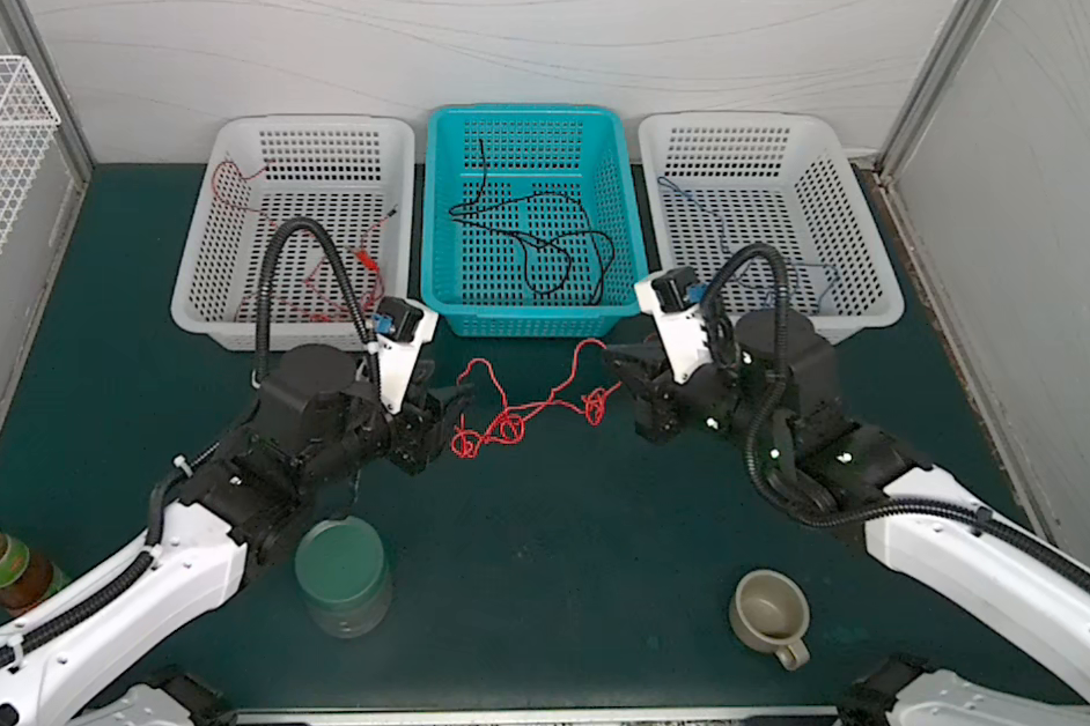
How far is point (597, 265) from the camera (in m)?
1.115
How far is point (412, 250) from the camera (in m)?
1.012
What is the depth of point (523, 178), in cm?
123.0
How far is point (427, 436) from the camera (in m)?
0.710
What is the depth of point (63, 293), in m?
1.105
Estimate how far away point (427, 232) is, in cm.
102.9
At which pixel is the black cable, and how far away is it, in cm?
(604, 252), 110.7 cm
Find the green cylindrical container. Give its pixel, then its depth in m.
(340, 550), 0.769 m
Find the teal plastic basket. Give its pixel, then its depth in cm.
(529, 223), 117.5 cm
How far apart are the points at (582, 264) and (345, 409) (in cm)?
56.2
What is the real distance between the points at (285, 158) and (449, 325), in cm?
35.6
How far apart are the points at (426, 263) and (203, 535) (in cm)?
48.8
